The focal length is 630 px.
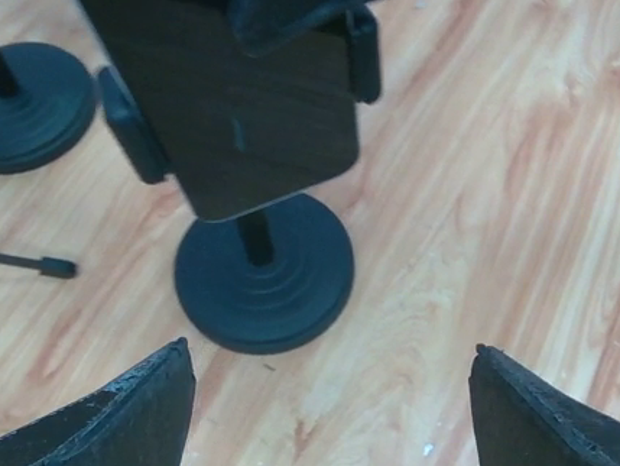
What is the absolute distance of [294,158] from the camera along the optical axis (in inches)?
9.47

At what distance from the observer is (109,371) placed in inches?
14.65

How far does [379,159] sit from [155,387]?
1.112ft

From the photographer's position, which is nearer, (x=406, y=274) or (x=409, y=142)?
(x=406, y=274)

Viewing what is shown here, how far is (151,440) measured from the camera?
0.367ft

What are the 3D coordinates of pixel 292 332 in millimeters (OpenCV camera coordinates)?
(-10, 58, 364)

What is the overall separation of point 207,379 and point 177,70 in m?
0.223

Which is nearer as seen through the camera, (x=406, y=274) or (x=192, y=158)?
(x=192, y=158)

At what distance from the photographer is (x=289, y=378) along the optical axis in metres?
0.362

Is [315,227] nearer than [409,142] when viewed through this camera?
Yes

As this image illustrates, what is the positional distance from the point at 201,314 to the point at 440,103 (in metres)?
0.230

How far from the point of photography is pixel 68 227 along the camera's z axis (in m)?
0.424

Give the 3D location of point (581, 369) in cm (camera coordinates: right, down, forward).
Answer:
(15.9, 8.0, 35.3)

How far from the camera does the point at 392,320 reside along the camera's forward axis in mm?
376

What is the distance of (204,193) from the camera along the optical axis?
23.8 cm

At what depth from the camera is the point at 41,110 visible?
0.454 metres

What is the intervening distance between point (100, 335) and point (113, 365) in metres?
0.023

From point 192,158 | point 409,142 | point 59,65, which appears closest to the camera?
point 192,158

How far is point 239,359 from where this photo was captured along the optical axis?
0.370m

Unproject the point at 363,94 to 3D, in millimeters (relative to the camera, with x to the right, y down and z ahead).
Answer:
(19, -48, 222)

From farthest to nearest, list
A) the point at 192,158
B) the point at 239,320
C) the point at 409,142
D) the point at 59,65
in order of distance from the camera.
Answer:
the point at 59,65 > the point at 409,142 > the point at 239,320 > the point at 192,158

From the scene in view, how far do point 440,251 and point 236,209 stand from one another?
0.607ft

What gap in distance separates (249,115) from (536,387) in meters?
0.138
